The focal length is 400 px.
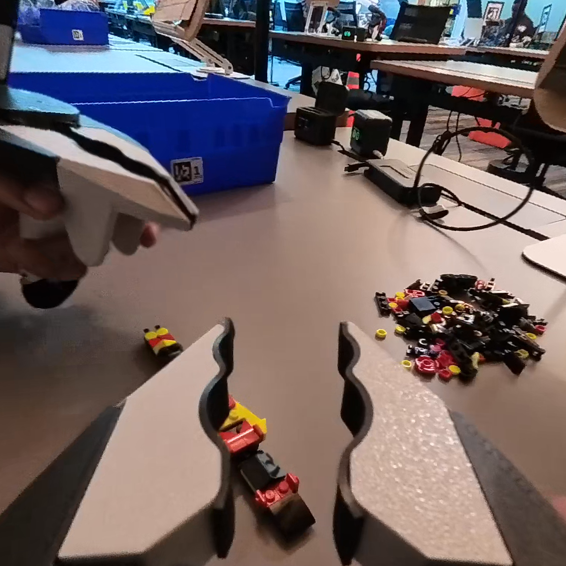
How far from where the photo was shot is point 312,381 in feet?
0.836

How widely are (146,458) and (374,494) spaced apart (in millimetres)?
44

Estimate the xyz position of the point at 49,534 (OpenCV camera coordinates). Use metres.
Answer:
(-0.038, 0.042, 0.059)

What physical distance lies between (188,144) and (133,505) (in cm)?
47.7

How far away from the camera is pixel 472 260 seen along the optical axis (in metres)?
0.426

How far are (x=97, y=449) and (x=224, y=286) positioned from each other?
0.903 feet

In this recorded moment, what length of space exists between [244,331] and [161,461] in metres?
0.224

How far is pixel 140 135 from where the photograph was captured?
46.0 centimetres

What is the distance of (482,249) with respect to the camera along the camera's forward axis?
45.2 centimetres

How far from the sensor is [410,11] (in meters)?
3.297

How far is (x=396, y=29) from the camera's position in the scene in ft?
11.118

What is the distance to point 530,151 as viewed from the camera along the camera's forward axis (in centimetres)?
222.1

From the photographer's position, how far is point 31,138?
0.705ft

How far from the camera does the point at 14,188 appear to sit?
22.7cm

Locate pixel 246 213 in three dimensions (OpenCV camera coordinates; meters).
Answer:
(-0.043, -0.072, 0.496)

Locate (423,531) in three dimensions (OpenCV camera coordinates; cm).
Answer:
(2.3, 4.1, 5.9)
